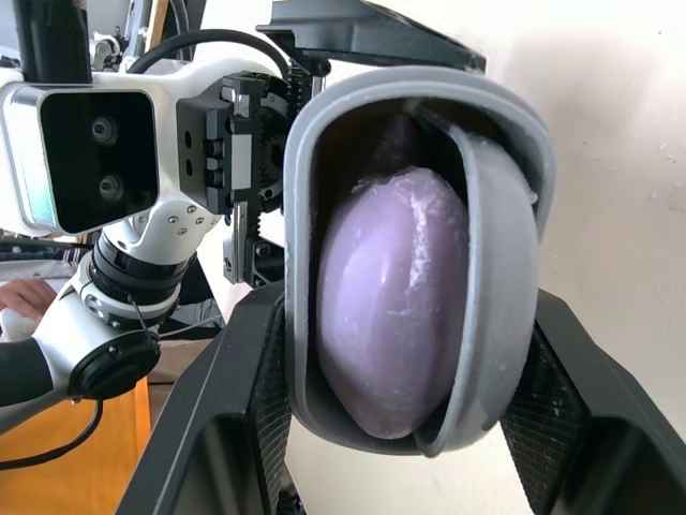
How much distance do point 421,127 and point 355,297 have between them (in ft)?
0.103

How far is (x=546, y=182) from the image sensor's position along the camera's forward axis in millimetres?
67

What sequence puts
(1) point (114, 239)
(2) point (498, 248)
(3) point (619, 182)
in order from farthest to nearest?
(1) point (114, 239), (3) point (619, 182), (2) point (498, 248)

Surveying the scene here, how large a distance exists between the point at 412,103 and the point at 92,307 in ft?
0.970

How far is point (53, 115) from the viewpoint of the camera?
0.360 feet

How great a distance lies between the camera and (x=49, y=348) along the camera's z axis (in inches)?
11.63

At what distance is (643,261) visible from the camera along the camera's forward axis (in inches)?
5.01

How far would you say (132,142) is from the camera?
0.134 meters

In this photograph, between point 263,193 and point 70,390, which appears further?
point 70,390

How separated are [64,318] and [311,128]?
0.312 m

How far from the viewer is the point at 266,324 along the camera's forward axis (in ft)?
0.220

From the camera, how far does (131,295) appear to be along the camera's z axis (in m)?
0.277

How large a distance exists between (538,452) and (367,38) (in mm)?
93

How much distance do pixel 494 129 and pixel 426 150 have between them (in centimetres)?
1.1

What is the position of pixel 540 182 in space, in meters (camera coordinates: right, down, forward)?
(0.032, -0.012, 0.068)

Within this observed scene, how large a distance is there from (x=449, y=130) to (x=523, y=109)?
1.1 cm

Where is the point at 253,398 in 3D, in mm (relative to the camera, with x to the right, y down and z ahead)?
(-13, 19, 57)

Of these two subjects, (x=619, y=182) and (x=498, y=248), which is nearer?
(x=498, y=248)

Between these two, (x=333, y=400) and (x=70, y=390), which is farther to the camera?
(x=70, y=390)

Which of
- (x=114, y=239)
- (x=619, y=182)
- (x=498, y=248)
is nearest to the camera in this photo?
(x=498, y=248)

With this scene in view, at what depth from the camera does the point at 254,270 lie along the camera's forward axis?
0.489 feet

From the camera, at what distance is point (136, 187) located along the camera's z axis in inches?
5.54

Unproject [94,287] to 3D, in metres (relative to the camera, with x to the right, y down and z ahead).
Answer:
(-0.169, 0.019, 0.278)
